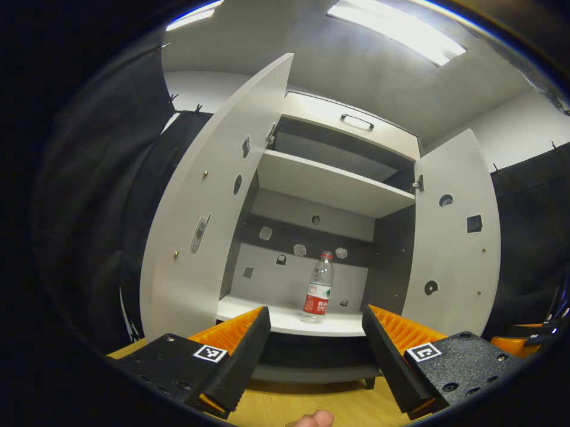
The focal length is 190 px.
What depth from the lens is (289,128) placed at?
0.562 metres

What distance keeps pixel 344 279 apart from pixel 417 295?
31.3cm

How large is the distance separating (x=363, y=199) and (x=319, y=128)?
29.3cm

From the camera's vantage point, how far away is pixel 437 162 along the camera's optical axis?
1.276 ft

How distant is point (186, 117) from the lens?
921 mm

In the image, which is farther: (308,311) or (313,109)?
(313,109)

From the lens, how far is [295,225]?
0.668m

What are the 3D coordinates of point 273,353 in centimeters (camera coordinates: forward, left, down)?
(46.3, 6.6, 52.0)

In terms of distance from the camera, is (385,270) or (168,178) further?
(168,178)

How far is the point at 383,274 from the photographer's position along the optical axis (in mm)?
531

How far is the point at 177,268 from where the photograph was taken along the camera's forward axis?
0.536 feet

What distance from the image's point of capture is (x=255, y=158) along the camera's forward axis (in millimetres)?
397

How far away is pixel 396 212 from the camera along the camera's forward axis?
56.1 centimetres

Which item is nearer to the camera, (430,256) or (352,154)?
(430,256)

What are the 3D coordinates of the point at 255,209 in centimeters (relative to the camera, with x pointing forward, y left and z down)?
(66.8, 10.7, -1.8)

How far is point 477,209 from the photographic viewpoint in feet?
0.781

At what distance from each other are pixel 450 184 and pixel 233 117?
1.609ft

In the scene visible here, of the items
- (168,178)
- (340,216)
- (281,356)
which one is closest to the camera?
(281,356)

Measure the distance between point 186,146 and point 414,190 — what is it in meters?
1.062

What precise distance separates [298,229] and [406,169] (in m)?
0.454

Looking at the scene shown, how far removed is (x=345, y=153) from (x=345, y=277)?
1.663 ft

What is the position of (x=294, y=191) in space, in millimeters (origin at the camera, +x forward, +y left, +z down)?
(655, -31, -85)

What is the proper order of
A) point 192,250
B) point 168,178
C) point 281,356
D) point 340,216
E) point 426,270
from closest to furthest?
point 192,250, point 426,270, point 281,356, point 340,216, point 168,178
